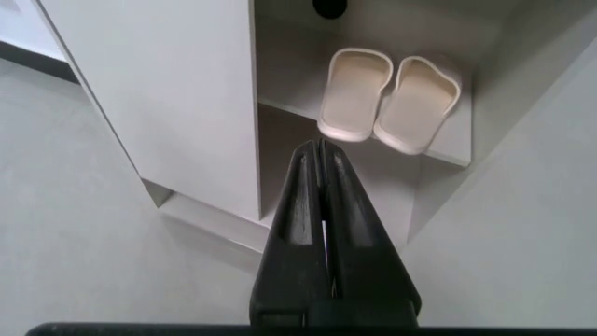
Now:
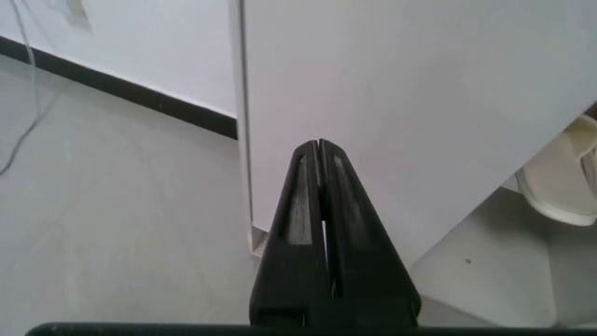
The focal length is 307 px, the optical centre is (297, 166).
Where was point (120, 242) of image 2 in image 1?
[40, 200]
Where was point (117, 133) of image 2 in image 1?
[54, 108]
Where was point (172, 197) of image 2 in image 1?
[94, 162]
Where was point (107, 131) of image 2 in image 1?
[46, 107]
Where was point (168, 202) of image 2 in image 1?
[90, 166]
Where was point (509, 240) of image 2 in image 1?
[381, 189]
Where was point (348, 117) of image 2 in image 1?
[122, 41]
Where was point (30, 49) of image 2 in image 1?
out of view
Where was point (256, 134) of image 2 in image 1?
[81, 70]
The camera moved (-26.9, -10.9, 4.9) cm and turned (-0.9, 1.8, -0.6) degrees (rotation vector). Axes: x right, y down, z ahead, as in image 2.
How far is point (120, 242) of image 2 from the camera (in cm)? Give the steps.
Same point in image 1: (40, 200)
Lens distortion: small
Corrected for the turn = (40, 200) rotated by (0.9, -1.8, 0.6) degrees = (23, 193)
Parallax in x = 23 - 120 = -97 px
Pixels from centre = 23 - 297 = -274 px
Depth = (focal length * move right - pixels from centre * move ahead) / parallax = (307 * (-26.9) - (-274) * 4.9) / (-97) = (-8258.3 - (-1342.6)) / (-97) = -6915.7 / (-97) = 71.3 cm
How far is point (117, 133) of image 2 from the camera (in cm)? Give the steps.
Same point in image 1: (54, 108)
Lens distortion: small
Corrected for the turn = (54, 108) rotated by (0.9, -1.8, 0.6) degrees = (38, 99)
Parallax in x = 38 - 117 = -79 px
Pixels from centre = 38 - 297 = -259 px
Depth = (focal length * move right - pixels from centre * move ahead) / parallax = (307 * (-26.9) - (-259) * 4.9) / (-79) = (-8258.3 - (-1269.1)) / (-79) = -6989.2 / (-79) = 88.5 cm
